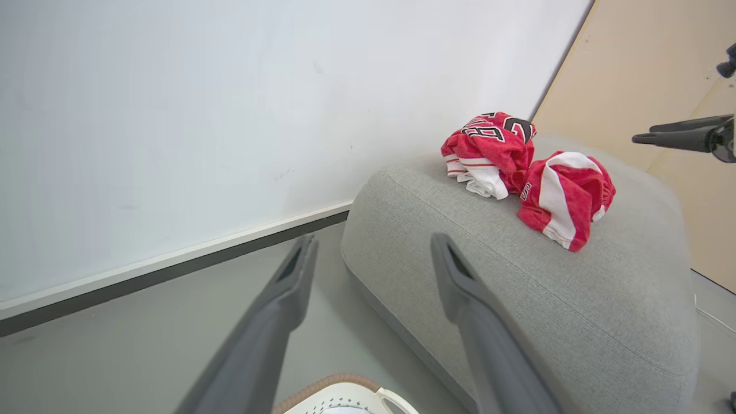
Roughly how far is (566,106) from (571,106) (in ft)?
0.08

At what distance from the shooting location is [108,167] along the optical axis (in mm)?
409

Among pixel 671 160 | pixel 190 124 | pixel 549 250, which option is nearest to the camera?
pixel 549 250

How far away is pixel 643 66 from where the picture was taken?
1015mm

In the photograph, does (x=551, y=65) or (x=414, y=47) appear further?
(x=551, y=65)

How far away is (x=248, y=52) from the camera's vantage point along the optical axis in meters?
0.45

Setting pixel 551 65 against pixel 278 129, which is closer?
pixel 278 129

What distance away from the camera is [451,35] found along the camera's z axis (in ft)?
2.42

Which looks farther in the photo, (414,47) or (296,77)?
(414,47)

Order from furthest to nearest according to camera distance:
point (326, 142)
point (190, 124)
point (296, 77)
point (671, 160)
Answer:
point (671, 160), point (326, 142), point (296, 77), point (190, 124)

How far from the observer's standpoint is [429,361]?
1.666ft

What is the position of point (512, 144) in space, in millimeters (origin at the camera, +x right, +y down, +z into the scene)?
(216, -115, 419)

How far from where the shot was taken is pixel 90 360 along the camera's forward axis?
0.44 meters

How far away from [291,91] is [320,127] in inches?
4.43

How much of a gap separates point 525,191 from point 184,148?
560 millimetres

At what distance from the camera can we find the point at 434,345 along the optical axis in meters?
0.47

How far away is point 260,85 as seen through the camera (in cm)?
49.5

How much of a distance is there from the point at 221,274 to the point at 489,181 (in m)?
0.59

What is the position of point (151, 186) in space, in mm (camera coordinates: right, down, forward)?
(-373, -59, 467)

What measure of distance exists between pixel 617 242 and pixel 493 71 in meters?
0.79

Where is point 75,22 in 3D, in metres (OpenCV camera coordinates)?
(-0.349, -0.236, 0.302)

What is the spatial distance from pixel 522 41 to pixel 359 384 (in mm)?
1218

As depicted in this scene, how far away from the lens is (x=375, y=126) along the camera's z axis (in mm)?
755
